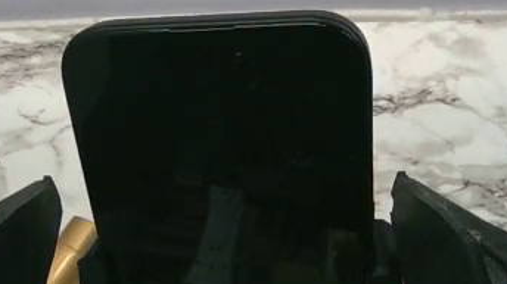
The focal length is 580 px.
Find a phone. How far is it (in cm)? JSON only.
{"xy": [221, 127], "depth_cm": 13.2}
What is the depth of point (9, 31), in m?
0.478
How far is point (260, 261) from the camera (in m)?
0.145
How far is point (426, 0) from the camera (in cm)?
47.2
